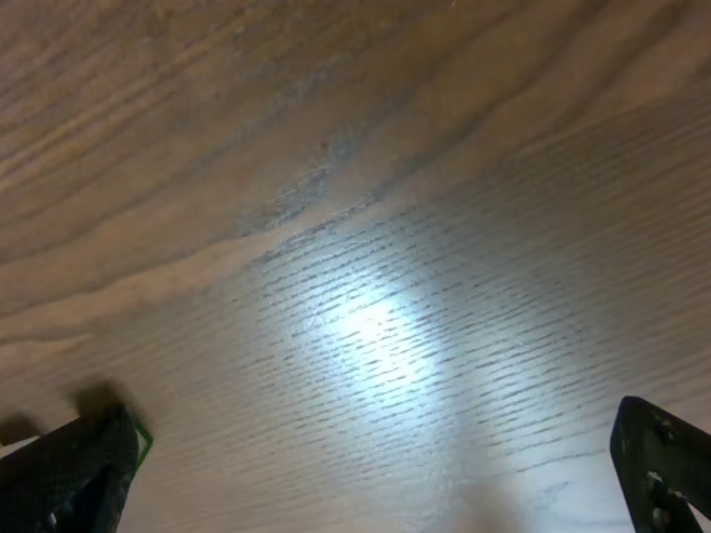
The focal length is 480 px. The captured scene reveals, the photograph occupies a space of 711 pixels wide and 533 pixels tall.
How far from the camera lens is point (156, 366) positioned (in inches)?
9.74

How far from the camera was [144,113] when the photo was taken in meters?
0.192

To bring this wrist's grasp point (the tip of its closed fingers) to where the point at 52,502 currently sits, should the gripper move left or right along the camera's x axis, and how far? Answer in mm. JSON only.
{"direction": "left", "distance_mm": 49}

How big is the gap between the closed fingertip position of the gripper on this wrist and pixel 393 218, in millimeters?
121

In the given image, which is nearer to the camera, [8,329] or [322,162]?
[322,162]

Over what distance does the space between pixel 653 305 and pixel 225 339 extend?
198mm

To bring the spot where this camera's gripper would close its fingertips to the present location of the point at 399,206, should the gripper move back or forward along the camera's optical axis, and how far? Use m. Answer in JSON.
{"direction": "forward", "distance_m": 0.104}

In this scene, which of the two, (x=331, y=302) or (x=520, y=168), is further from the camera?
(x=331, y=302)

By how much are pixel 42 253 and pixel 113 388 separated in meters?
0.080

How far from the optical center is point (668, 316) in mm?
210

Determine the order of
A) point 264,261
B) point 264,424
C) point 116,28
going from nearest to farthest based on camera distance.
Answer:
point 116,28, point 264,261, point 264,424

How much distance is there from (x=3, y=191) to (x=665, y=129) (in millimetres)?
274

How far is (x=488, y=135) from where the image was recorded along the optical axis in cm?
18.3

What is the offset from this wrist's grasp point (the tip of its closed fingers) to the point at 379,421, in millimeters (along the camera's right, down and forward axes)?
(11, 46, 155)

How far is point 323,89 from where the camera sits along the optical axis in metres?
0.182

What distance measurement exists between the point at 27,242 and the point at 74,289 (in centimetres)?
2.9

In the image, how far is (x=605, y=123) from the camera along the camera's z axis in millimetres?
178

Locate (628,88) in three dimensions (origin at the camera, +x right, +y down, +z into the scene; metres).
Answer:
(0.100, -0.065, 0.172)

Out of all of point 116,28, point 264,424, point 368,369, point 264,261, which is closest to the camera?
point 116,28

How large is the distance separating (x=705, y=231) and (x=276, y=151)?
178mm

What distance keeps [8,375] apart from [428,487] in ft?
0.778

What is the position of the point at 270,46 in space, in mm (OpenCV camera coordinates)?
(-31, -81, 177)

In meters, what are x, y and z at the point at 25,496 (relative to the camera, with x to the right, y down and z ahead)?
(-0.048, 0.034, 0.070)

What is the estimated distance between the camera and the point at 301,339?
9.14 inches

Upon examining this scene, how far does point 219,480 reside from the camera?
0.920 feet

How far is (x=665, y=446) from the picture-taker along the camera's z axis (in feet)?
0.246
